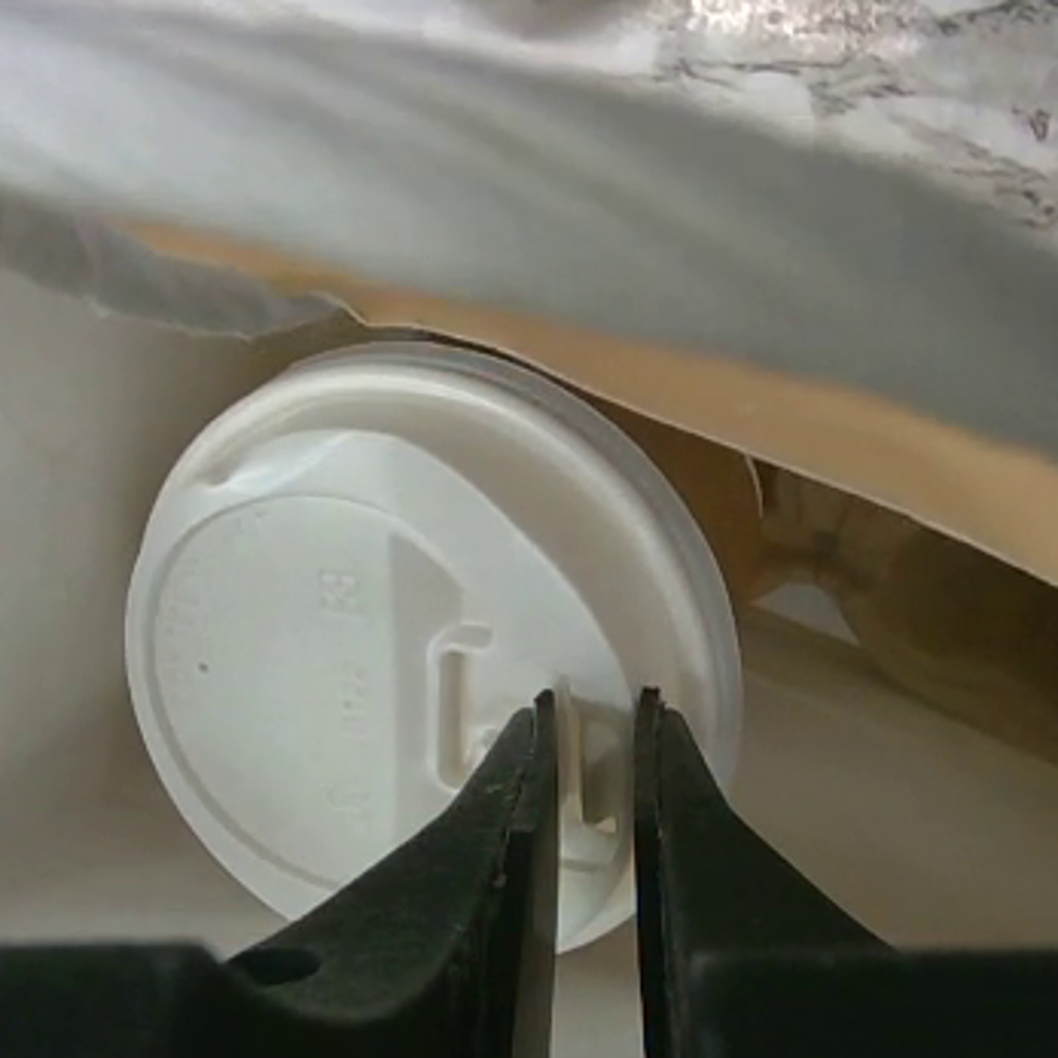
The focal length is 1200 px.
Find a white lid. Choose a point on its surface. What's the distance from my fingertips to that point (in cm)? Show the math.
Where the fingertips would meet: at (602, 732), depth: about 14.9 cm
White lid: at (410, 544), depth: about 14.9 cm
Ahead = object depth - fingertip depth = 14.9 - 14.9 = 0.0 cm
Right of the fingertips: about -2.4 cm
Down from the fingertips: about -2.3 cm
Total distance = sqrt(ahead^2 + right^2 + down^2) = sqrt(0.0^2 + (-2.4)^2 + (-2.3)^2) = 3.3 cm
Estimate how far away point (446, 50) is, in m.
0.329
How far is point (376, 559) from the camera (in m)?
0.152
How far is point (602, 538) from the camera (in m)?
0.147
